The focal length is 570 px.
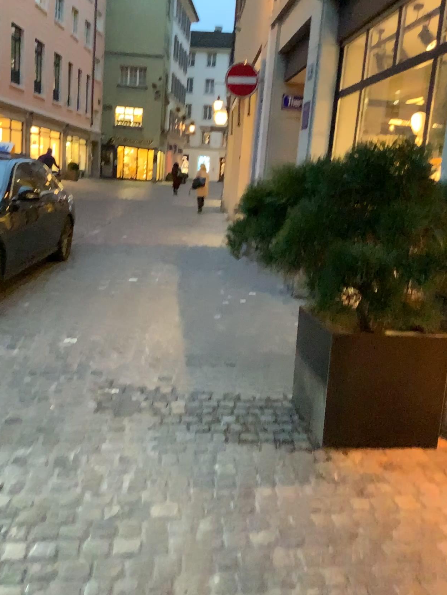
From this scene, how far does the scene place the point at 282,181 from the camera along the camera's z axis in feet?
9.47

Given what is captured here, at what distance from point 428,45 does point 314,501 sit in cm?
315

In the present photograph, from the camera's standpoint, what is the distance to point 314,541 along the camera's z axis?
7.01ft

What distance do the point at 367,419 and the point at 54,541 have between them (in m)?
1.55

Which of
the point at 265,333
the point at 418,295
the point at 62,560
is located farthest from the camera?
the point at 265,333

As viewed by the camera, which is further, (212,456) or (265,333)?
(265,333)

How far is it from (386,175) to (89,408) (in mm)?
2004

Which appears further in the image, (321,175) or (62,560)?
(321,175)

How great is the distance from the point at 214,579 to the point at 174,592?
0.14m

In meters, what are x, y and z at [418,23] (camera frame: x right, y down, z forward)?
(1.39, -1.96, 4.02)

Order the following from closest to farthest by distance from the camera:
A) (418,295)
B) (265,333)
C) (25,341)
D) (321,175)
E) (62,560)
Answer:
(62,560), (418,295), (321,175), (25,341), (265,333)

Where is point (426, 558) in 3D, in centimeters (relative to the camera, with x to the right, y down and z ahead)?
(73, 94, 208)

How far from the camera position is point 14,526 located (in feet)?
6.95

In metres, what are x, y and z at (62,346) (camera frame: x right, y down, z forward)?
(-1.22, 0.37, 4.28)

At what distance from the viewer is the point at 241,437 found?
296 cm

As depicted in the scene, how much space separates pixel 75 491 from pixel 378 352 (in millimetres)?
1506

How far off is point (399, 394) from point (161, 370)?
168cm

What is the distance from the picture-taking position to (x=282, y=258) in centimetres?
256

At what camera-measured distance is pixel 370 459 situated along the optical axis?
2825 mm

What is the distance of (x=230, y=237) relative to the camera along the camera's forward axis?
9.38 feet

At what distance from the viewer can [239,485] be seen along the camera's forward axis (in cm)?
250

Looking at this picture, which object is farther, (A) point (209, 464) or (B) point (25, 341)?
(B) point (25, 341)

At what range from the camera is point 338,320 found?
7.94 feet
